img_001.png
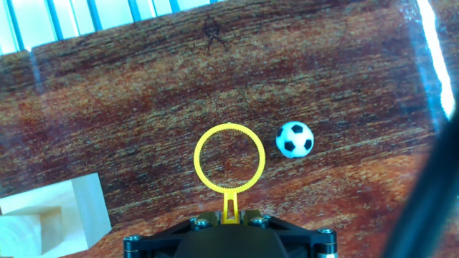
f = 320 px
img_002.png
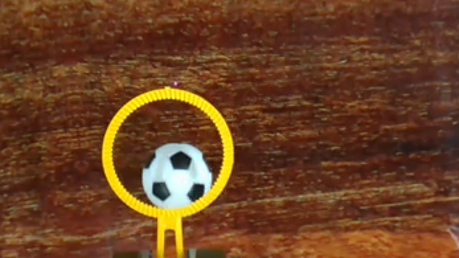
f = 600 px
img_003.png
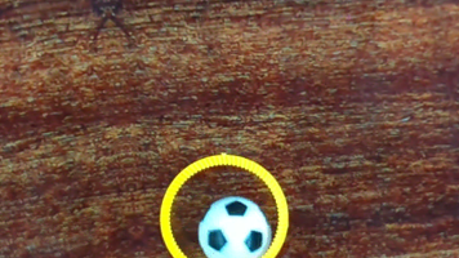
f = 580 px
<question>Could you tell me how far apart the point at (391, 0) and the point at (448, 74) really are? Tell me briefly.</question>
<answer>I get 4.8 centimetres.</answer>
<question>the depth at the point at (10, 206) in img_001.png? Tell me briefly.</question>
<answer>Roughly 25.8 centimetres from the viewpoint.</answer>
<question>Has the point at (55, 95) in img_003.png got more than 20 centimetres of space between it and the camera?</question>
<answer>yes</answer>
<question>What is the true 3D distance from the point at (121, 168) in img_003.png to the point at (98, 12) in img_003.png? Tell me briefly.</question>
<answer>Approximately 8.0 centimetres.</answer>
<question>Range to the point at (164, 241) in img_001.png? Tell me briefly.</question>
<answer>The depth is 12.3 centimetres.</answer>
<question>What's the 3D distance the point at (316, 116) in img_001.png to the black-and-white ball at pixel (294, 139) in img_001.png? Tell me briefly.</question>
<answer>Around 5.1 centimetres, point to point.</answer>
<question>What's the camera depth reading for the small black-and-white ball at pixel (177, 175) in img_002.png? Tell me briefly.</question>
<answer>Maybe 28.7 centimetres.</answer>
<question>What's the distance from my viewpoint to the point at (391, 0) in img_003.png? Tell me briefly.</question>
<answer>About 30.8 centimetres from the camera.</answer>
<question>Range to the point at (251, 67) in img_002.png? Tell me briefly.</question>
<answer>Estimated at 32.2 centimetres.</answer>
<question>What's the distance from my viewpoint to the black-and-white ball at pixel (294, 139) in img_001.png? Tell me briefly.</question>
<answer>Approximately 29.4 centimetres.</answer>
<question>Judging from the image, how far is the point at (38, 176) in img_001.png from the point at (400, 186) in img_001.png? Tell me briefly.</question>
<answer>They're about 36.1 centimetres apart.</answer>
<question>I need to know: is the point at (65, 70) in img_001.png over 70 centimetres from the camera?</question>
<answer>no</answer>
